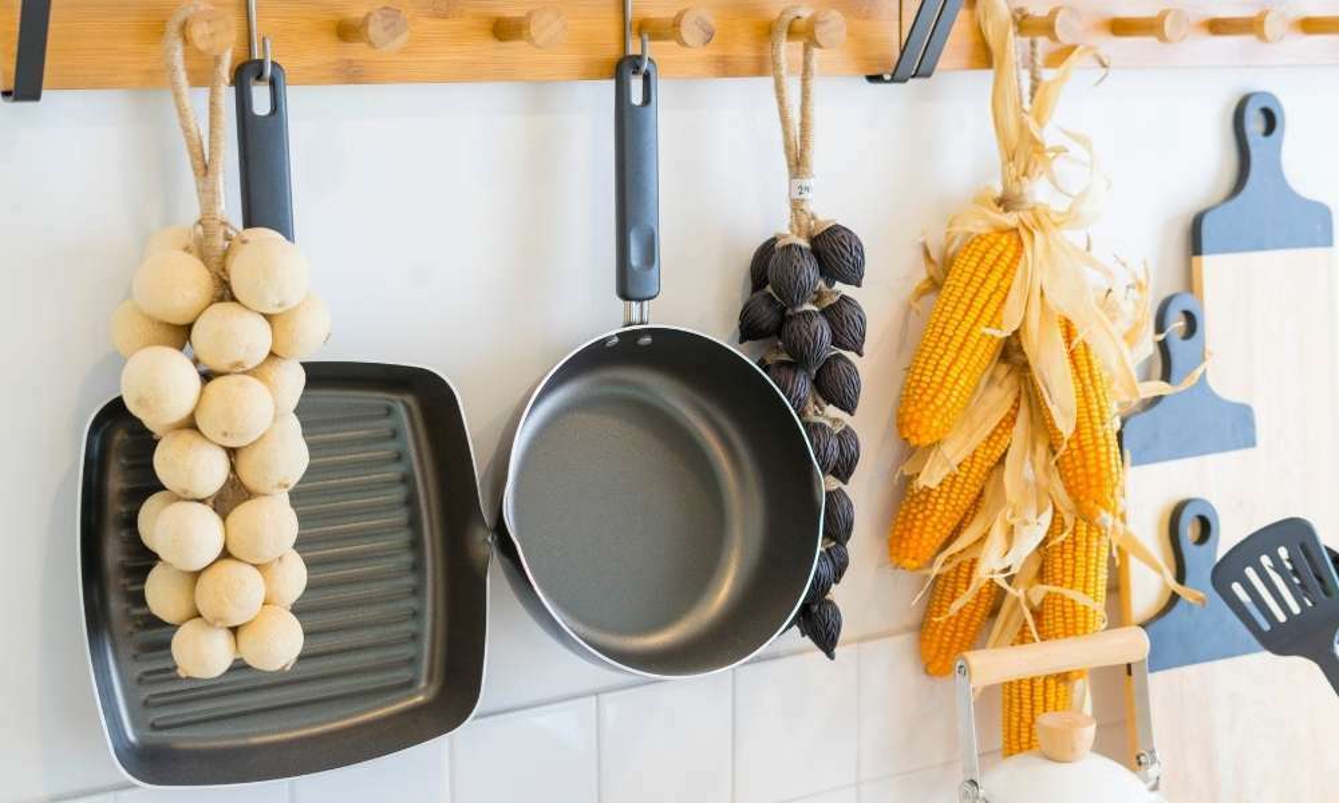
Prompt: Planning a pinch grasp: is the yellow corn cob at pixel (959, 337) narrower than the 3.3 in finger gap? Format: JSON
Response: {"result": true}

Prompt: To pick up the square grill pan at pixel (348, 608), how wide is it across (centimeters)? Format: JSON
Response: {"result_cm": 26.6}

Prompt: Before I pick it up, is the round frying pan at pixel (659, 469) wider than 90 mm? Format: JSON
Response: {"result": true}

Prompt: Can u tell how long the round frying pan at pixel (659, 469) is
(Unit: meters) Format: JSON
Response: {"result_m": 0.385}

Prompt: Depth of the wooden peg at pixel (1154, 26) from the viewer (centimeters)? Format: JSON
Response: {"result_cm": 137.8}

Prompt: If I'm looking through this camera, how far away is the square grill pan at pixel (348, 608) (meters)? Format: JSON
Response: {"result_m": 1.209}

